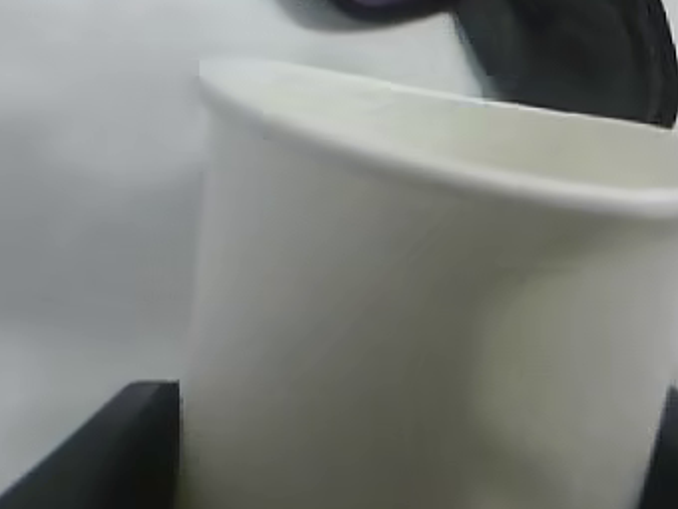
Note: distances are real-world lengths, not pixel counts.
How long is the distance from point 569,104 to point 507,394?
0.27 m

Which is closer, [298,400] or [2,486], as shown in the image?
[298,400]

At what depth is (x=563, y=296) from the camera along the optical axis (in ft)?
0.29

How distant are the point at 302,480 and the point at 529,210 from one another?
0.03m

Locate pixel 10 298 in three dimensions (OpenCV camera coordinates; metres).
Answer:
(-0.098, 0.013, 0.306)

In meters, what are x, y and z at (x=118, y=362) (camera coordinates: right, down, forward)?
(-0.064, 0.031, 0.297)

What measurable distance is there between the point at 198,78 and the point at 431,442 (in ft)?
0.93

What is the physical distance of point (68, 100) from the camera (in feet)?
1.14

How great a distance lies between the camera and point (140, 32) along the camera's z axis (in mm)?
365

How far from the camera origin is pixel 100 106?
0.35 metres

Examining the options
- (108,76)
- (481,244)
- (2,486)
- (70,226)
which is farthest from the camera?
(108,76)

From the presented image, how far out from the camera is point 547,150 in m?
0.15

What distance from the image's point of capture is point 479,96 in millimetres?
356

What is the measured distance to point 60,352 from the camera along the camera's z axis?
0.977ft

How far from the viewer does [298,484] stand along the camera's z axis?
0.304ft

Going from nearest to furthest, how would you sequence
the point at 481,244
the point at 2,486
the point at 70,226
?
the point at 481,244 → the point at 2,486 → the point at 70,226

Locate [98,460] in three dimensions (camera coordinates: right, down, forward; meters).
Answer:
(-0.023, 0.019, 0.096)

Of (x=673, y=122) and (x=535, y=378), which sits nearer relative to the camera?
(x=535, y=378)

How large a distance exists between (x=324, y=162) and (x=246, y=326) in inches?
0.73

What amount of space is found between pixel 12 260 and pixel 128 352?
0.159ft

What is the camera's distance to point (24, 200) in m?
0.33

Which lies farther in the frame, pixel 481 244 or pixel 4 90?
pixel 4 90

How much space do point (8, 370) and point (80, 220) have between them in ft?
0.17
